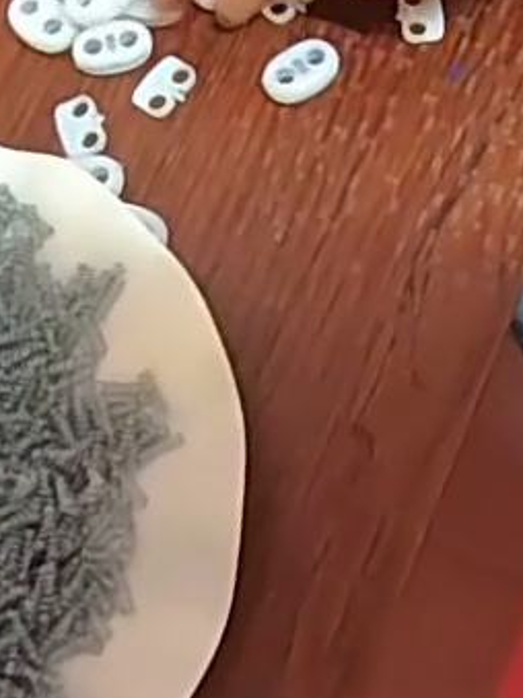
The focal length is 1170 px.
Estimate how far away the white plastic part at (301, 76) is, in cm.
33.3
